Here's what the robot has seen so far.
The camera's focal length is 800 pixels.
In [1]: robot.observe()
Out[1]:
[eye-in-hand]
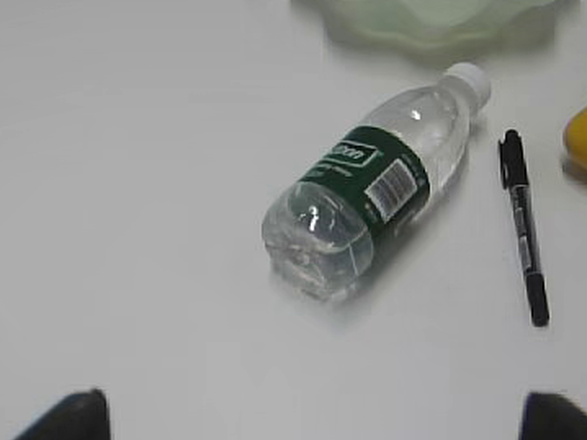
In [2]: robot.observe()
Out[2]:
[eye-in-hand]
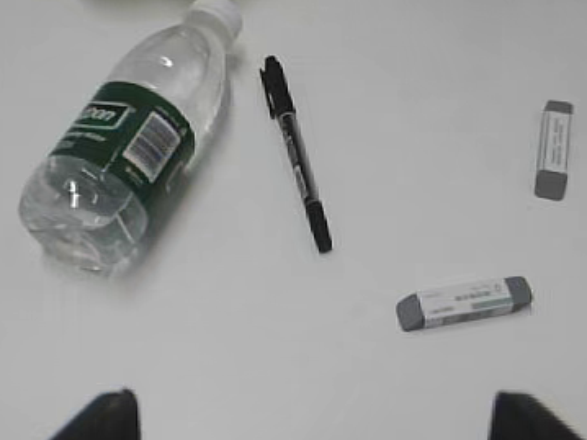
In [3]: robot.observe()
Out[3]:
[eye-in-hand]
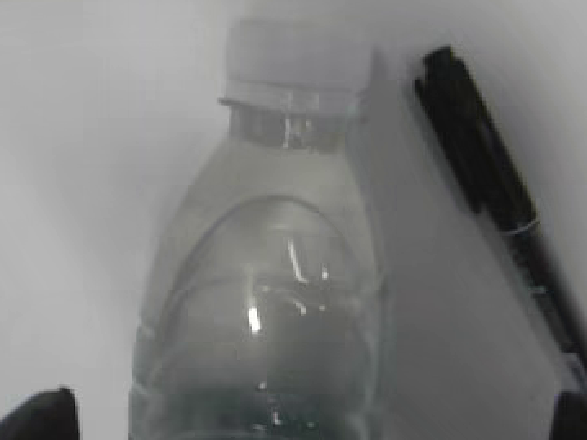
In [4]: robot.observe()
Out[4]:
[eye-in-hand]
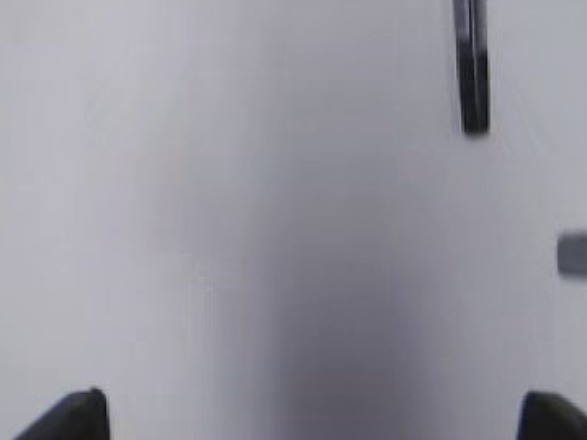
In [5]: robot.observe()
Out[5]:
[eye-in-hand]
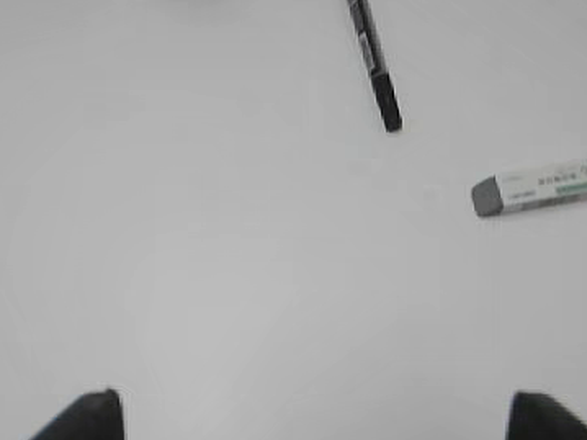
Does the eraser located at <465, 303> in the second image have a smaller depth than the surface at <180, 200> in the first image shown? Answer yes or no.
Yes.
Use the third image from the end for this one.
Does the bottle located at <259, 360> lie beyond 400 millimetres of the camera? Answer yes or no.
No.
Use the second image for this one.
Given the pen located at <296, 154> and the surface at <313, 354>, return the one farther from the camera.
The pen located at <296, 154>.
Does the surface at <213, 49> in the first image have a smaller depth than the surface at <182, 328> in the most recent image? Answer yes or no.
No.
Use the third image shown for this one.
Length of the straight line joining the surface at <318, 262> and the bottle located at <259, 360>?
28 millimetres.
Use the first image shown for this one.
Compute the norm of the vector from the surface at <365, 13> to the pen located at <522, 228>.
205 millimetres.
